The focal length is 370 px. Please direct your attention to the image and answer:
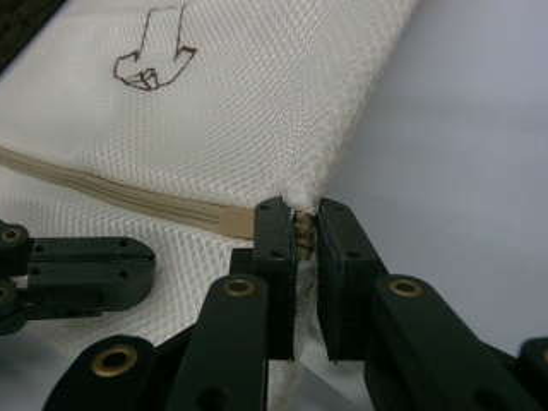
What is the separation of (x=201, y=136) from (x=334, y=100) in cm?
7.0

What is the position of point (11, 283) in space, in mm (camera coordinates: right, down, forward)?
(-82, 24, 113)

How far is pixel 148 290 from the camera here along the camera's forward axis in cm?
12.6

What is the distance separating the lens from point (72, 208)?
0.571ft

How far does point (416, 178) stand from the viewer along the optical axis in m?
0.137

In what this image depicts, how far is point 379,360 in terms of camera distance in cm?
6.8

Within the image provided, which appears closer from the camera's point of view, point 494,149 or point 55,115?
point 494,149

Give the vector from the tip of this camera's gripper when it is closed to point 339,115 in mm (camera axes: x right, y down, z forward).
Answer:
(15, -36, 9)

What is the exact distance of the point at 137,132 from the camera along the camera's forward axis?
0.187m

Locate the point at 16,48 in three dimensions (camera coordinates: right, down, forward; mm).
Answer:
(-210, -128, 296)

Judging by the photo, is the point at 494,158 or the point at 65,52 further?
the point at 65,52

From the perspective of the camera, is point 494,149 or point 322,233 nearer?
point 322,233

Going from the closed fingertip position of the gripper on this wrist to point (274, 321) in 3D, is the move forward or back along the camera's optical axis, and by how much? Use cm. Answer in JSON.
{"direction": "back", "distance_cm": 3.6}

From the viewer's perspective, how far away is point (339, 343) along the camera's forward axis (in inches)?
3.00

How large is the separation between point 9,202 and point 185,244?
0.131 m

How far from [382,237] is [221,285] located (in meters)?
0.076

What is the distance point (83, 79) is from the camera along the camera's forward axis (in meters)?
0.235

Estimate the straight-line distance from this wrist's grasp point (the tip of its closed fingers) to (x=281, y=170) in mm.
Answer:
27

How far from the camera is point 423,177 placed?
136mm

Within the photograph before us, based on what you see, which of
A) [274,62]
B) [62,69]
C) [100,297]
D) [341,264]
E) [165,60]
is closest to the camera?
[341,264]

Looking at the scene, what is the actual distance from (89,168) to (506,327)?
7.29 inches

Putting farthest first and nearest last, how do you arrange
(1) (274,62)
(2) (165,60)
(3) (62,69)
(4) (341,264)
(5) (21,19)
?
(5) (21,19), (3) (62,69), (2) (165,60), (1) (274,62), (4) (341,264)

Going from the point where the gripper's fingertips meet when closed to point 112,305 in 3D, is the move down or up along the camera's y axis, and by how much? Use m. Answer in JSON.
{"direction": "down", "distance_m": 0.026}

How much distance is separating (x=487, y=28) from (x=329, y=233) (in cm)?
13.6

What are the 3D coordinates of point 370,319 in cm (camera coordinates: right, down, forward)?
(1.9, 2.2, 7.3)

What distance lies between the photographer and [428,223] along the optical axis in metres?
0.127

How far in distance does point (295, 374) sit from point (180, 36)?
0.647ft
